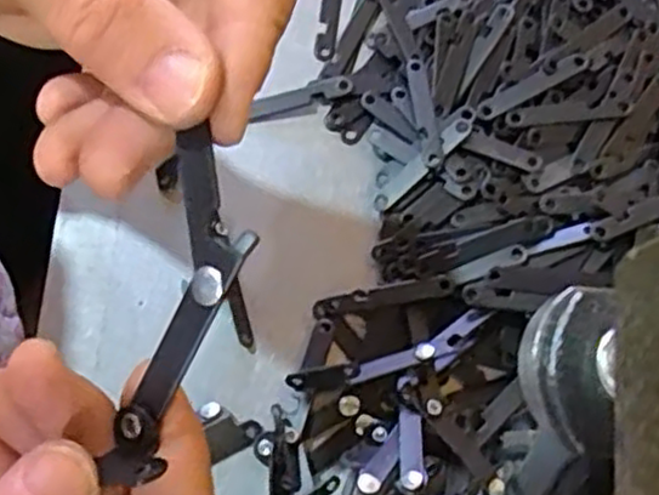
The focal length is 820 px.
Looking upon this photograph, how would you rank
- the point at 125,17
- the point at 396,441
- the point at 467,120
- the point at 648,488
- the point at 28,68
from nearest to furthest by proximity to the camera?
the point at 648,488 < the point at 125,17 < the point at 396,441 < the point at 467,120 < the point at 28,68

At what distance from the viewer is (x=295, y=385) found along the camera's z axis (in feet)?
1.039

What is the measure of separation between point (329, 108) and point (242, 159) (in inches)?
1.76

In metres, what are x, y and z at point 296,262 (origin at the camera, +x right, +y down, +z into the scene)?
(-0.013, 0.006, 0.338)

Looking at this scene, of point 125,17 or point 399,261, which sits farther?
point 399,261

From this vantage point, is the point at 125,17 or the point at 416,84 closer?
the point at 125,17

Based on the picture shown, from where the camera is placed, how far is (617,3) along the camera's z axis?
1.232ft

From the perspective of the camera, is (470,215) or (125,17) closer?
(125,17)

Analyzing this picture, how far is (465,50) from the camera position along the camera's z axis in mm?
360

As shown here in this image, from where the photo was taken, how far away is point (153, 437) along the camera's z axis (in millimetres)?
174

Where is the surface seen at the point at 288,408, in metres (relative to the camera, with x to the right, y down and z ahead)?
(-0.016, 0.063, 0.321)

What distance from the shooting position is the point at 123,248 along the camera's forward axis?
330 millimetres

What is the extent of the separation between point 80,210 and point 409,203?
13.5 cm

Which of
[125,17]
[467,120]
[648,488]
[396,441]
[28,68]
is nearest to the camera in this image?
[648,488]

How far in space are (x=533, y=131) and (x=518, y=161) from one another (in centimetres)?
1.7

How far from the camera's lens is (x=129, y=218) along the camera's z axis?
335 mm

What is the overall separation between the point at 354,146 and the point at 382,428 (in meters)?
0.120

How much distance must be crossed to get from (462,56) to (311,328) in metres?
0.135

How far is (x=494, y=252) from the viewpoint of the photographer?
1.092 ft

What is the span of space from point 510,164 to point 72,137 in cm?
21.4

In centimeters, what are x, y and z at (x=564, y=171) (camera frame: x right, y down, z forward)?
(9.7, -3.1, 34.6)

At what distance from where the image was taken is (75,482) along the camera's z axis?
159mm

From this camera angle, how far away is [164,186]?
0.338 m
